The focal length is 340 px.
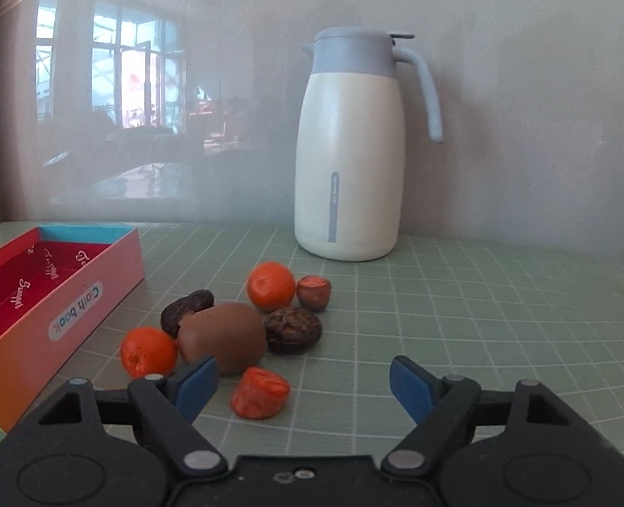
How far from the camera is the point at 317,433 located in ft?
0.574

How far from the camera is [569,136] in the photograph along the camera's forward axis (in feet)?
1.300

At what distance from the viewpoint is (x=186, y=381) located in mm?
94

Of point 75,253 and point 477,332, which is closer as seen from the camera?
point 477,332

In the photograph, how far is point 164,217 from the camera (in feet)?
1.762

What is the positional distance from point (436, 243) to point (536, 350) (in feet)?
0.740

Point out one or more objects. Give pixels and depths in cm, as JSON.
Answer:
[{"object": "brown kiwi", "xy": [223, 335], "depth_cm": 20.2}]

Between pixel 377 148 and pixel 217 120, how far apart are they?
0.256 meters

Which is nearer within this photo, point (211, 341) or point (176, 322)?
point (211, 341)

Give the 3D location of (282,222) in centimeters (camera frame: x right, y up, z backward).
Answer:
(-4.3, 4.7, -51.5)

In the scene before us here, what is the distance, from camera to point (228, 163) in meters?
0.492

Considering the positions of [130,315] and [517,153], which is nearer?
[130,315]

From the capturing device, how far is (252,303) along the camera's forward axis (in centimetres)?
28.2

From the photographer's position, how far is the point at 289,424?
7.13 inches

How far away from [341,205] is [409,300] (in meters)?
0.118

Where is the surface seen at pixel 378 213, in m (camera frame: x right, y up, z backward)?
(0.070, 0.043, -0.364)

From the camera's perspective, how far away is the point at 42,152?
517 mm

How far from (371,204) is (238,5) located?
1.155 ft
